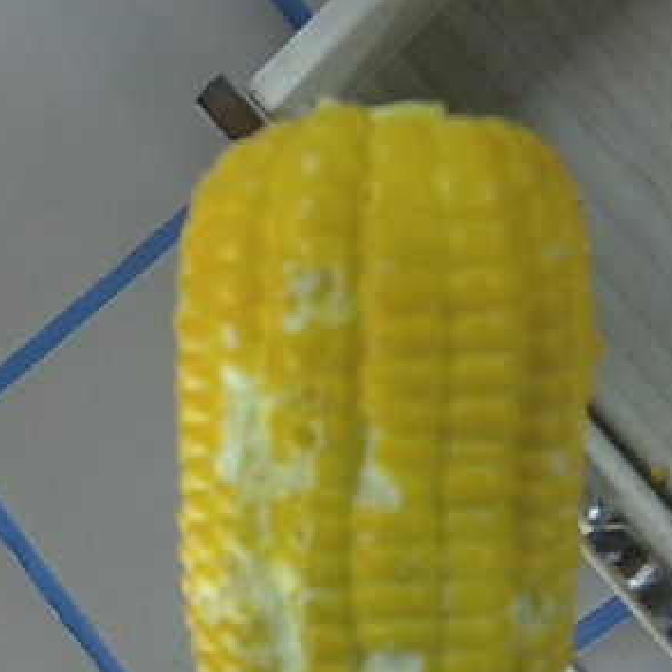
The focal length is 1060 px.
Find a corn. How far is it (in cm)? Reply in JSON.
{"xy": [387, 346], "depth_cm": 10.4}
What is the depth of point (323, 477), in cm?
10.7
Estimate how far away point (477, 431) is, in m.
0.107
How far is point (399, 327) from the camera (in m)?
0.104
